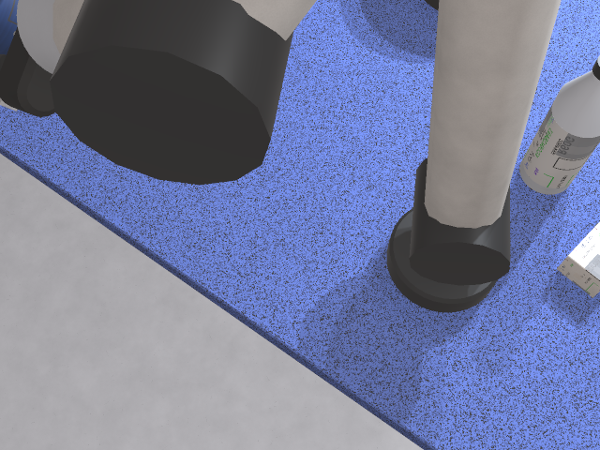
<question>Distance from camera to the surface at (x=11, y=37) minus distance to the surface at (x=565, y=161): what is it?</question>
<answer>roughly -10 inches</answer>
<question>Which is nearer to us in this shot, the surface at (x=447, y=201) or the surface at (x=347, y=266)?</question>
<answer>the surface at (x=447, y=201)</answer>
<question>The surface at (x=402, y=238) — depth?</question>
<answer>roughly 29 inches</answer>
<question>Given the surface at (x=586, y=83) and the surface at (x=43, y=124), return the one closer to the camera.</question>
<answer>the surface at (x=586, y=83)</answer>
